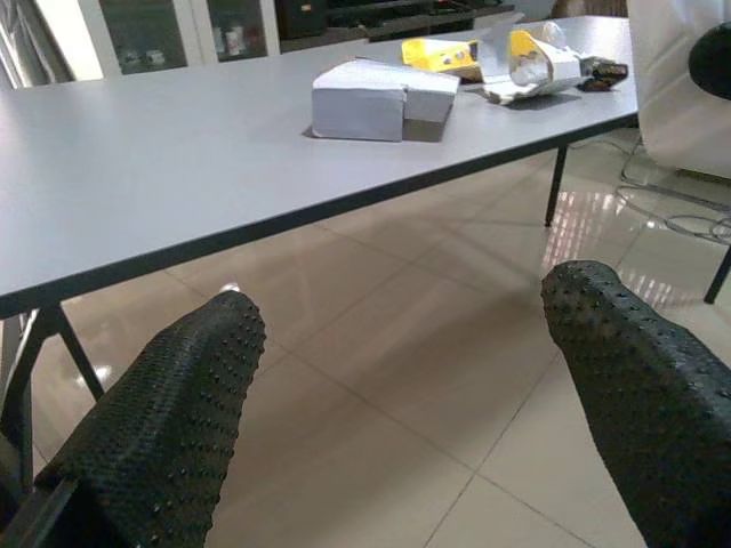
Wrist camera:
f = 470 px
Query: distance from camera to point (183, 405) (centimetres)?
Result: 6.5 cm
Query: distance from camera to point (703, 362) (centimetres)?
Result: 6.4 cm
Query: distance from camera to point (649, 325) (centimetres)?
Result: 7.3 cm
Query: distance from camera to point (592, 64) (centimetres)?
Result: 64.8 cm
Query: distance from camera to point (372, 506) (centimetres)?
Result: 87.3 cm
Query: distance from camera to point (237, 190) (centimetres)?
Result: 40.9 cm
